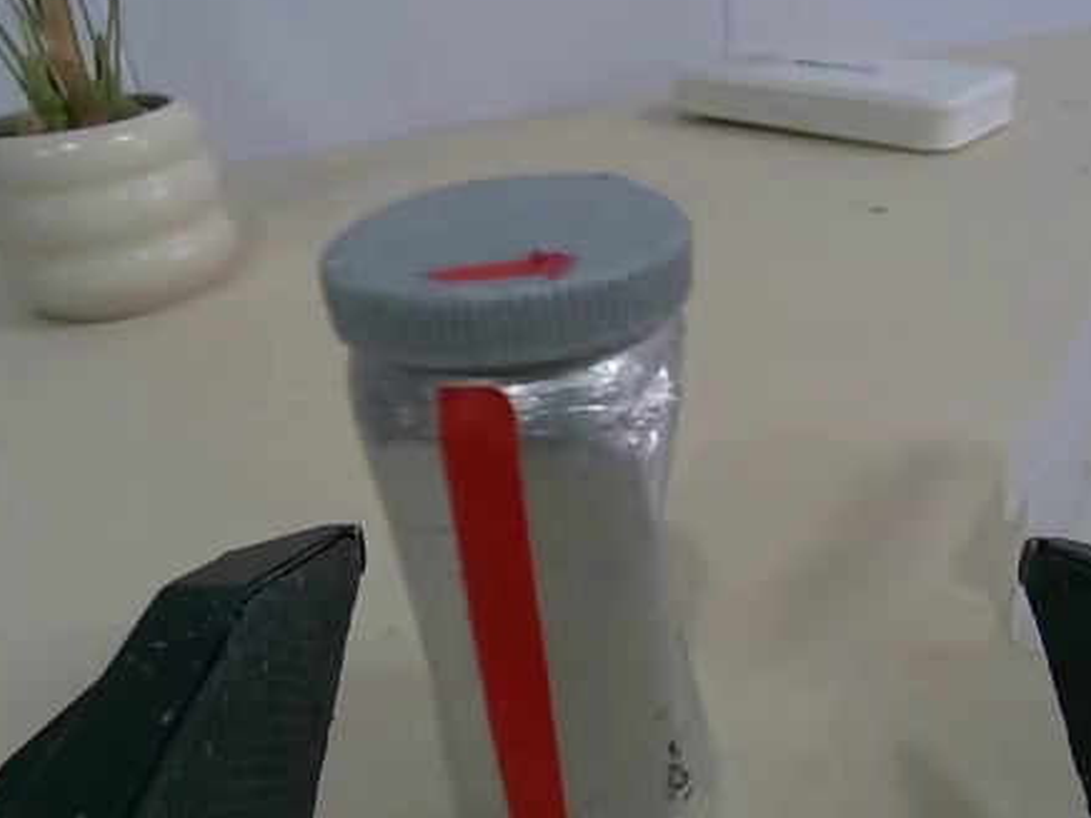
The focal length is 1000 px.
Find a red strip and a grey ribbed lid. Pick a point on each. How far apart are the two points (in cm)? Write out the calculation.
Red strip: pixel (474, 414), depth ≈ 10.8 cm
Grey ribbed lid: pixel (624, 236), depth ≈ 11.4 cm
Gap in the image plane ≈ 2.7 cm
Depth gap = 11.4 - 10.8 = 0.6 cm
Distance = √(gap in the image plane² + depth gap²) = √(2.7² + 0.6²) = 2.8 cm
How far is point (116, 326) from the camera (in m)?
0.39
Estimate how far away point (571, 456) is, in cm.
11.1
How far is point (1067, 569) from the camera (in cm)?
9.4
